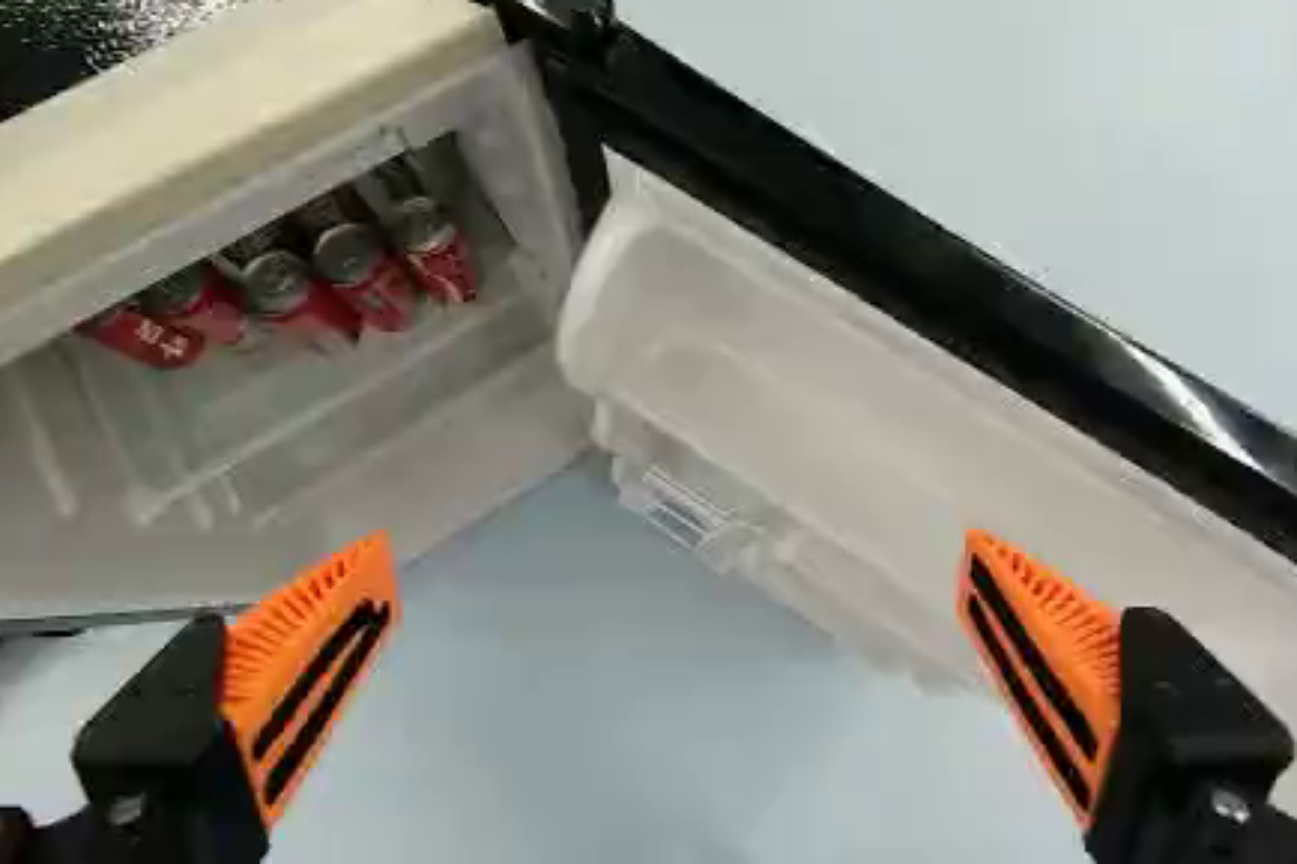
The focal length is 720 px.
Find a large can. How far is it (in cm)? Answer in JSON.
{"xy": [279, 288], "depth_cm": 53.5}
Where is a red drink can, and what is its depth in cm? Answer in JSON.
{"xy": [186, 300], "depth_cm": 53.6}
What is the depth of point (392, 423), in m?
0.78
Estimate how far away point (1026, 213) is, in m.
1.14
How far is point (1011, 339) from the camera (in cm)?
23.9
